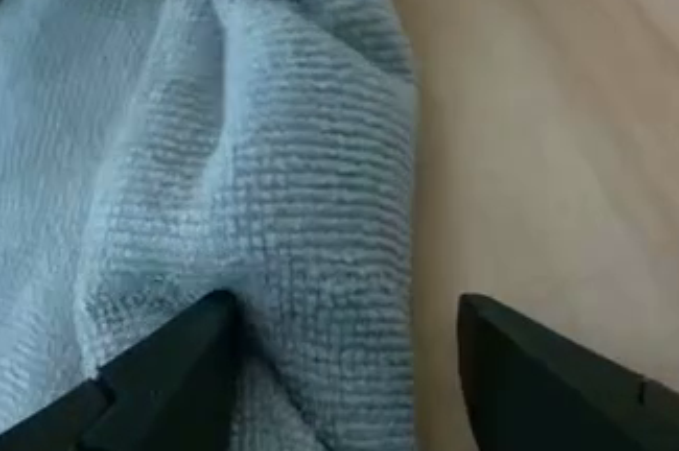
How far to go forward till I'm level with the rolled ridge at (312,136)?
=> About 1.0 cm
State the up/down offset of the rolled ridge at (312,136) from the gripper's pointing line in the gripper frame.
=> 2.8 cm up
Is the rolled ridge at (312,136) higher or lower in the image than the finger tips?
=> Higher
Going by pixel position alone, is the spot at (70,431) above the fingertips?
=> No
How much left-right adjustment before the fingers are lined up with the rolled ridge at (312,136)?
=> 0.6 cm to the left
